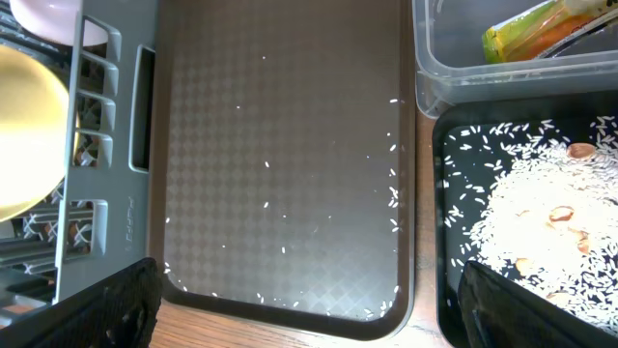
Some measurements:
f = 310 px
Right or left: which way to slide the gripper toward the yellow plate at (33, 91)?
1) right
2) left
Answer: 2
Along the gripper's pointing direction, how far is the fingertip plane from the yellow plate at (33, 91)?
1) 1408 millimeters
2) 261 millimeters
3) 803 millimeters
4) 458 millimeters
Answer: 2
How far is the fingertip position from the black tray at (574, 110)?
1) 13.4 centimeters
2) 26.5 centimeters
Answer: 2
